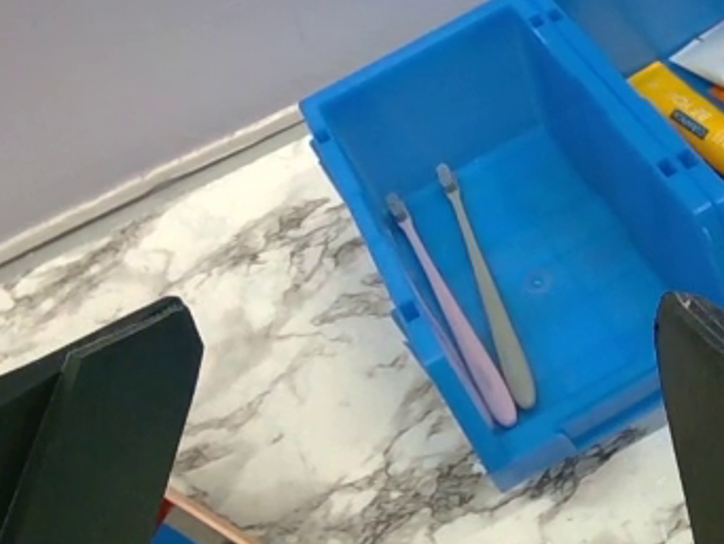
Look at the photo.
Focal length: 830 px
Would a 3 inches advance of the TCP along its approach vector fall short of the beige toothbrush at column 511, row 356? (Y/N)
Y.
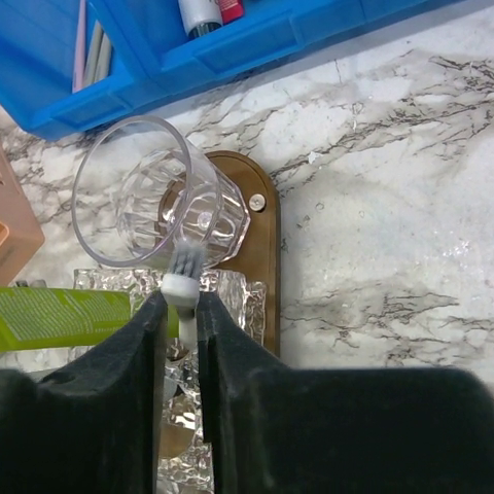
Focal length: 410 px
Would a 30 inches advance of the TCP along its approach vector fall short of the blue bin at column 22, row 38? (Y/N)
N.
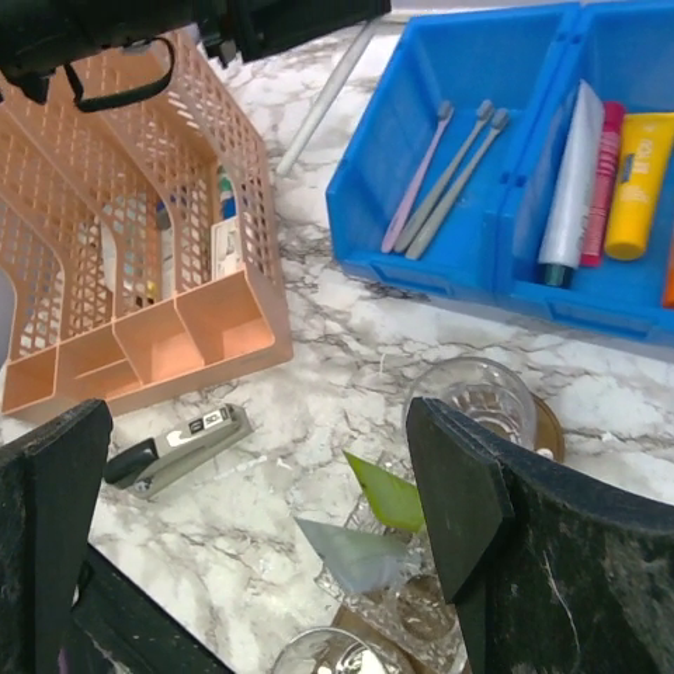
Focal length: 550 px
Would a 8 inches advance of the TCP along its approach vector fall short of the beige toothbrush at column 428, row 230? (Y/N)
Y.
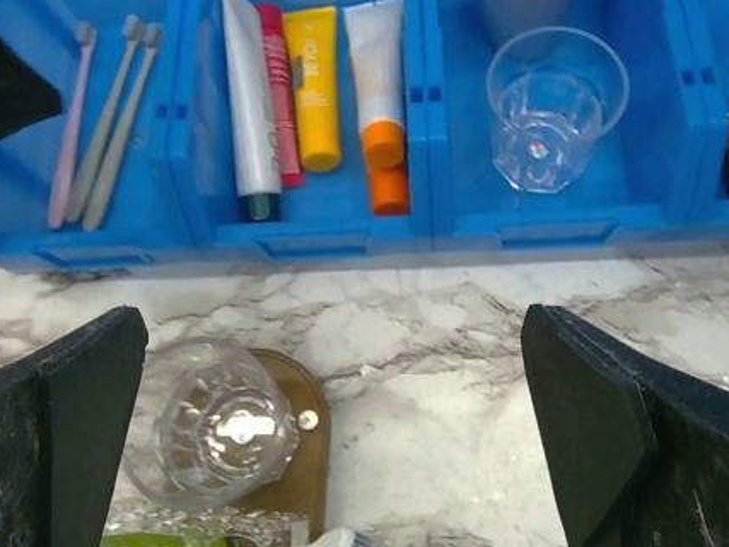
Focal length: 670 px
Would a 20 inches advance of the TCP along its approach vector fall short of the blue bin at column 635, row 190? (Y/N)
N.
